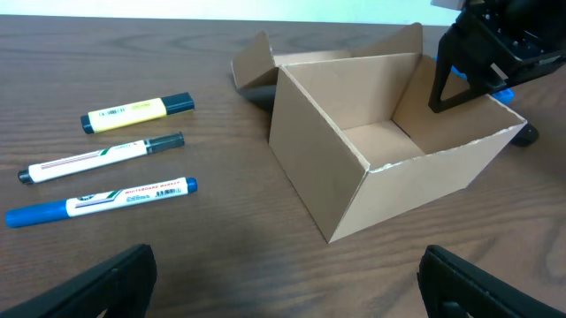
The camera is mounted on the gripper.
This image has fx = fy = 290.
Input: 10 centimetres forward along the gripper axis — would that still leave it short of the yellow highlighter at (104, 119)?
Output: yep
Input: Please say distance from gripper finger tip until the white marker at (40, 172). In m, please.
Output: ~0.259 metres
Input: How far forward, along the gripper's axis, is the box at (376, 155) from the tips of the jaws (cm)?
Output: ~24.0 centimetres
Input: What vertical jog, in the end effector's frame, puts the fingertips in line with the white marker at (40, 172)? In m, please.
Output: 0.046 metres down
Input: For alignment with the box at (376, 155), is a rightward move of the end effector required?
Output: yep
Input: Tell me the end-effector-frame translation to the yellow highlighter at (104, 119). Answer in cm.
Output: 18.8 centimetres to the left, 2.2 centimetres down, 21.5 centimetres forward
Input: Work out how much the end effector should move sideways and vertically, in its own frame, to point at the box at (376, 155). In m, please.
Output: 0.109 metres to the right, 0.075 metres down
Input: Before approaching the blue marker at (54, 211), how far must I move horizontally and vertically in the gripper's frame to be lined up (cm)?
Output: 18.0 centimetres to the left, 6.2 centimetres down
